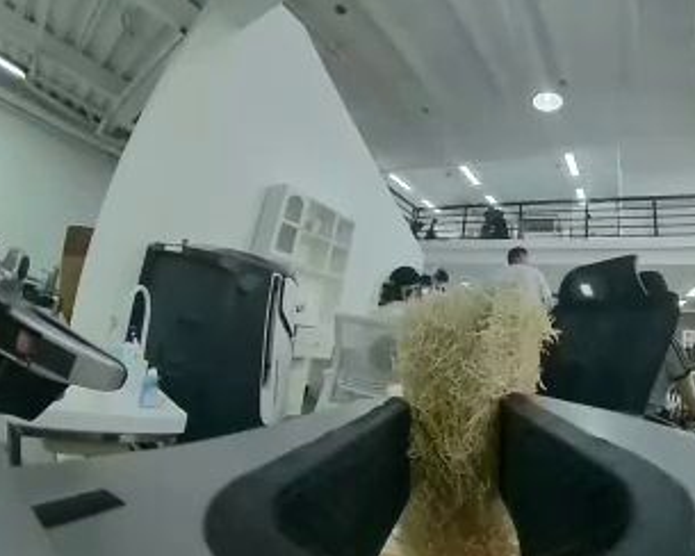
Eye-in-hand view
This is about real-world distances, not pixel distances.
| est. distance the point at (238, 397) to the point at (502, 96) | 6.51 m |
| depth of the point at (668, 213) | 4.00 m |
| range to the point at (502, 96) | 5.50 m |
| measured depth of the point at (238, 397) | 1.62 m |
